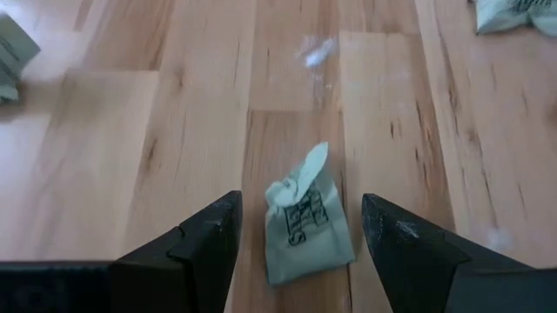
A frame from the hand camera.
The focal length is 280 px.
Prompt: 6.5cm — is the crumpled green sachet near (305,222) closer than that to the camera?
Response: No

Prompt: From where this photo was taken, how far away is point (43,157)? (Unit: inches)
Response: Estimated at 4.7in.

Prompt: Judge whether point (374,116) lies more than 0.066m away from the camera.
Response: Yes

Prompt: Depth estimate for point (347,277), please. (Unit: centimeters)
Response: The depth is 10.8cm.

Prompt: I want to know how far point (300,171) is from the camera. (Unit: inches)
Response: Point (300,171) sits about 4.7in away.

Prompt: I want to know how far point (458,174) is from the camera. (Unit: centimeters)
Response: Depth: 12.3cm.

